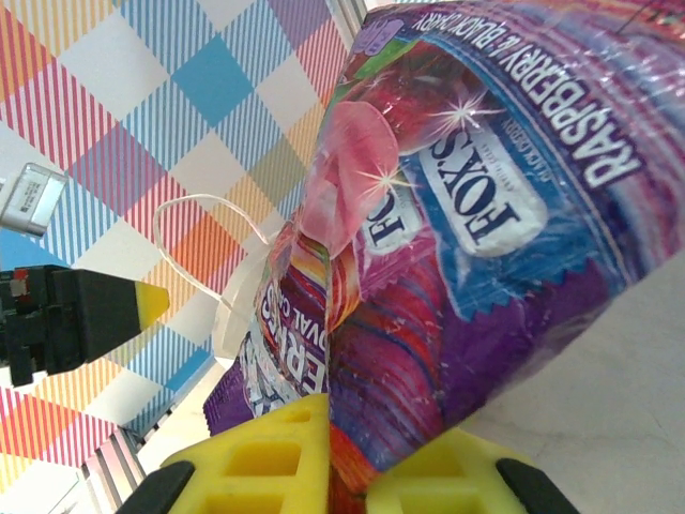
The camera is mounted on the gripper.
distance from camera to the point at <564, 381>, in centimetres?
45.8 cm
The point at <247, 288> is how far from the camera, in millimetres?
401 mm
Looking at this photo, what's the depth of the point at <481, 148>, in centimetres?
6.2 cm
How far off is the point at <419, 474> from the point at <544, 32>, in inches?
2.8 in
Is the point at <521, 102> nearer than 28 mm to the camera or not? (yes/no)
No
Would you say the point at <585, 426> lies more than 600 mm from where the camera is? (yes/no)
No
